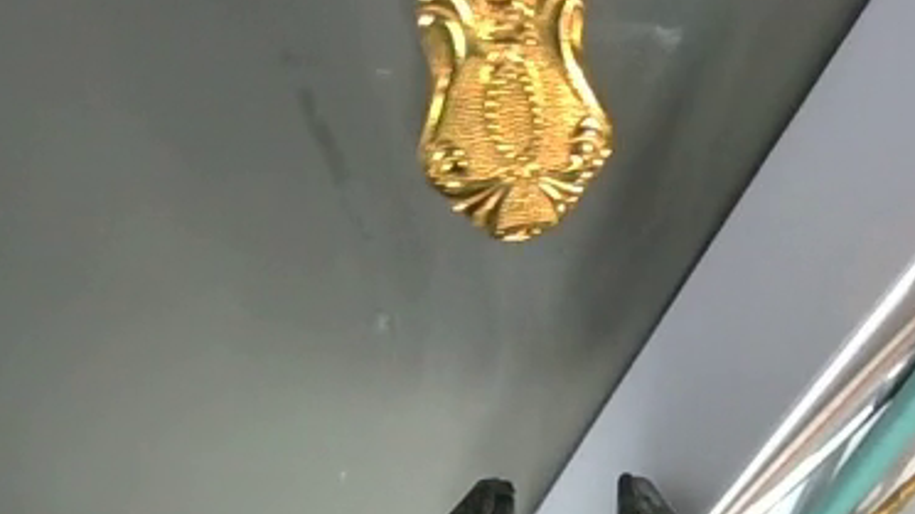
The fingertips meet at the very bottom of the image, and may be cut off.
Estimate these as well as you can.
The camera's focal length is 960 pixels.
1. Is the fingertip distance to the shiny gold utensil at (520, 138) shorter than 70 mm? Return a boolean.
True
